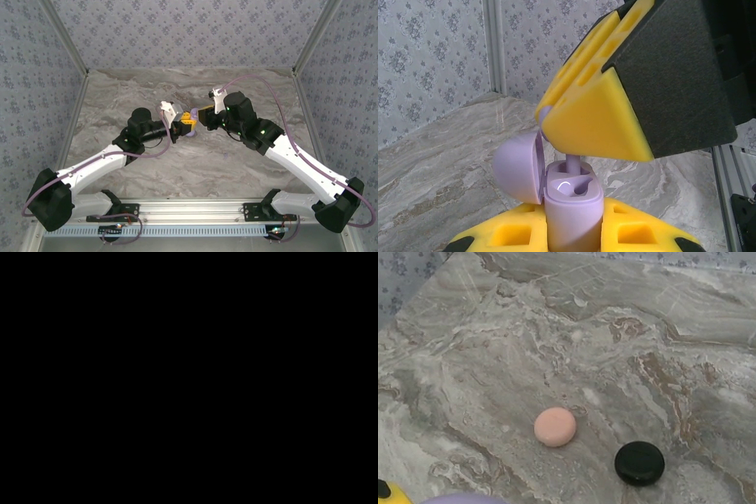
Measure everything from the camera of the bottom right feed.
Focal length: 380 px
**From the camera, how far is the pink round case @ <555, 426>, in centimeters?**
Roughly 44.4 centimeters.

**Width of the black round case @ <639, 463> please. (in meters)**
roughly 0.048 meters

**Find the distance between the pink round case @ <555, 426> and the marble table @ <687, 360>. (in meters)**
roughly 0.180 meters

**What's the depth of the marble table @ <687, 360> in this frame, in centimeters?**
I'd estimate 45.8 centimeters.

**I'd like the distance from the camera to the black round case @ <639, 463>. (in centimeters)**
Close to 38.6 centimeters.

